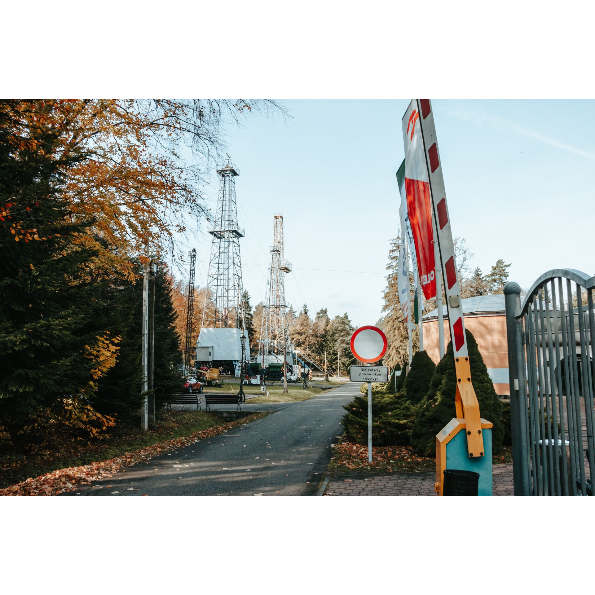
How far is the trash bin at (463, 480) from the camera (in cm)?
368.0
